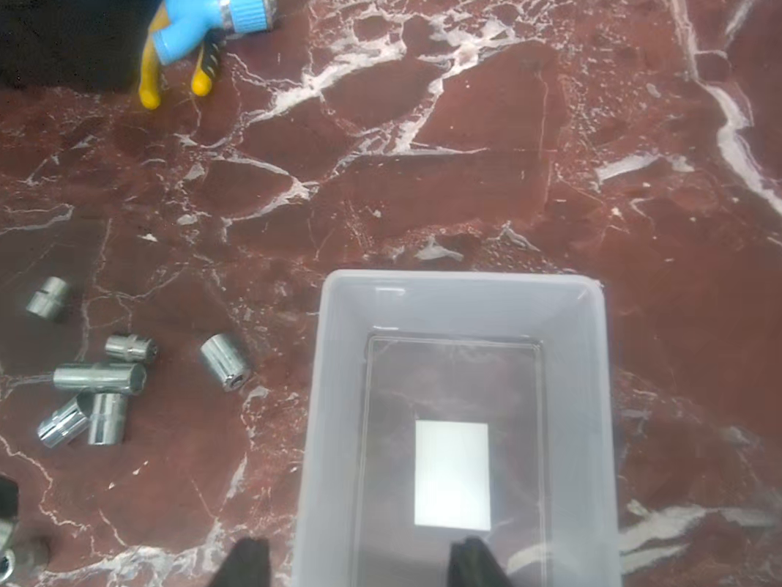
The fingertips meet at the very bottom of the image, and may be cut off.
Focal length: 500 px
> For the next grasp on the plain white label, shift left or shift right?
Right.
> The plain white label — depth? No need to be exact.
25cm.
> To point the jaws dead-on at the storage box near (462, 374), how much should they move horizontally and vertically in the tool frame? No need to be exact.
5cm to the right, then 7cm down.
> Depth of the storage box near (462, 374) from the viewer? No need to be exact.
26cm.
